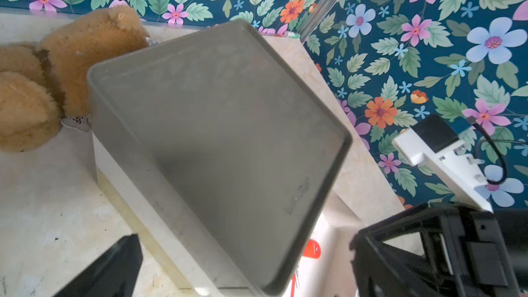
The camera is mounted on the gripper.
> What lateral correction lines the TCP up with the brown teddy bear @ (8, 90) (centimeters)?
My estimate is 23.5 cm left.
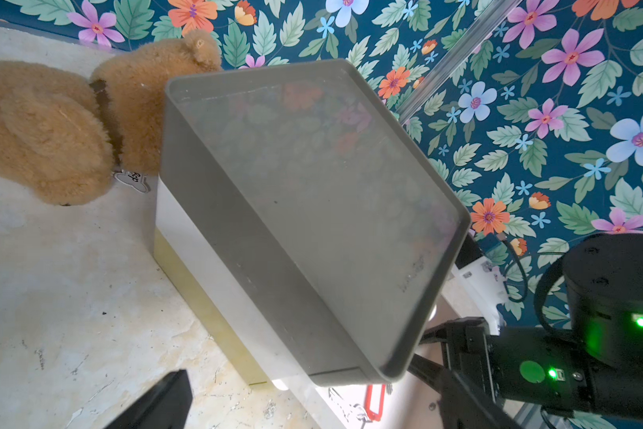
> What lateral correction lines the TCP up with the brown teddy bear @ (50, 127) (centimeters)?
My estimate is 20.5 cm left.
